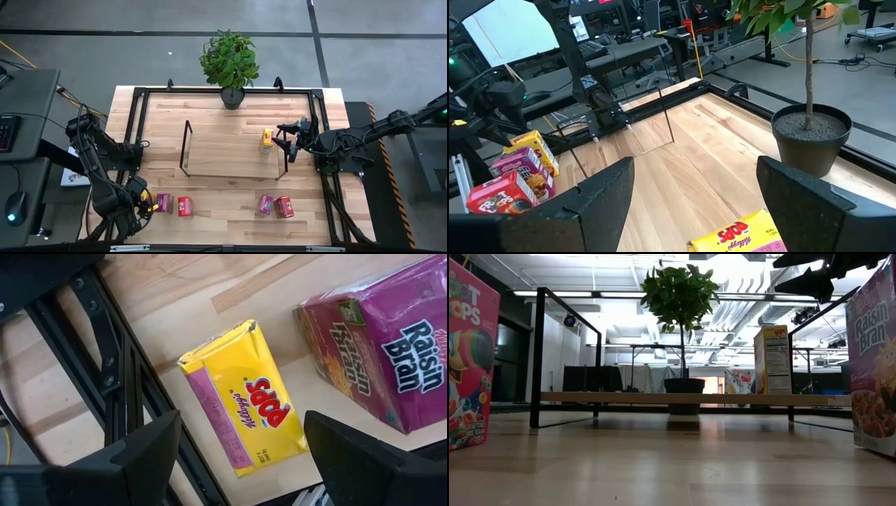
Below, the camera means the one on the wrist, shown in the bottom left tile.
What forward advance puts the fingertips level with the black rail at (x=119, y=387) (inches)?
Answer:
2.9 inches.
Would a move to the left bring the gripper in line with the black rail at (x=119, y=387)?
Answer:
Yes.
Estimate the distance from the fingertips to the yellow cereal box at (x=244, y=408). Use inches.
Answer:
0.3 inches.
